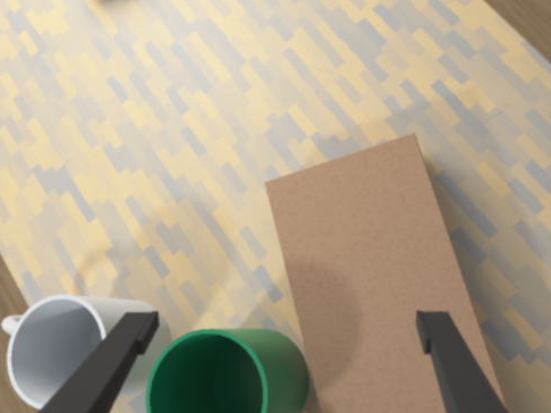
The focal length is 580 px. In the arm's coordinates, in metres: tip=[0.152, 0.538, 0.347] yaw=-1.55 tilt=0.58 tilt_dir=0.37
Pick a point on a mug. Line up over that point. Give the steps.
Mug: at (227, 386)
Where the gripper would land: (396, 323)
Gap right in the image ~ -0.146 m
Gap up in the image ~ -0.050 m
Image right, in the arm's axes = (cos(yaw), sin(yaw)) = (cos(-1.55), sin(-1.55)) = (0.021, -1.000)
Image up, in the arm's axes = (-sin(yaw), cos(yaw)) = (1.000, 0.021)
Move = gap right * image right + gap up * image up = -0.146 * (0.021, -1.000) + (-0.050) * (1.000, 0.021) = (-0.053, 0.145) m
Goal = tip + move = (0.152, 0.538) + (-0.053, 0.145) = (0.099, 0.683) m
Distance to move = sqrt((-0.053)**2 + 0.145**2) = 0.154 m
Already lined up (within 0.02 m)? 0.154 >= 0.02, so no
